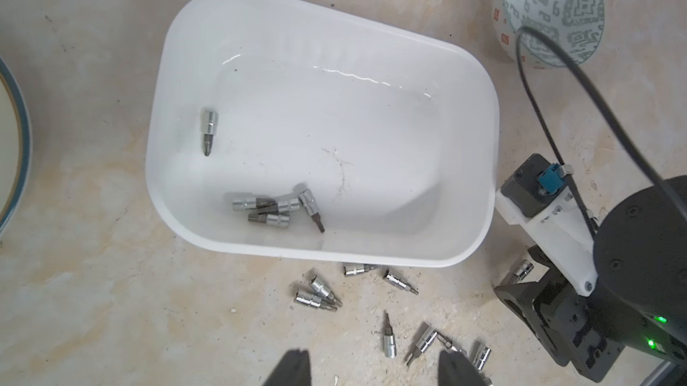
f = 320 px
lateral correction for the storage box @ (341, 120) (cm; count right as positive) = -1.7
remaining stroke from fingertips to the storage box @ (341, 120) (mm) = 218
